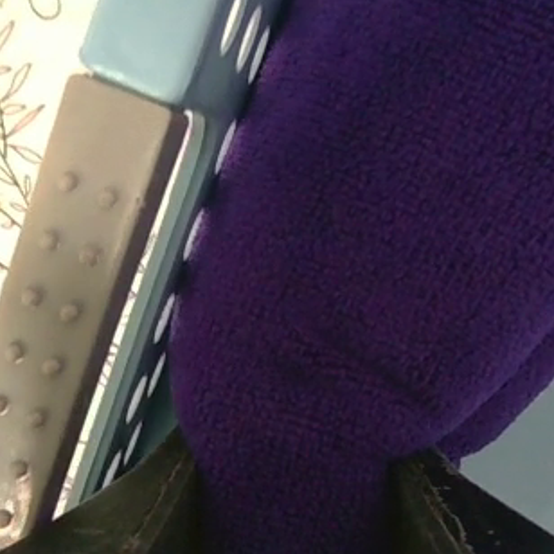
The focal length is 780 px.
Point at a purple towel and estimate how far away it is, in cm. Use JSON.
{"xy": [472, 121], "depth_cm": 10.6}
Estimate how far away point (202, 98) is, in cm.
9.8
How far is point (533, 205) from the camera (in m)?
0.107
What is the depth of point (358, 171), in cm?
10.8
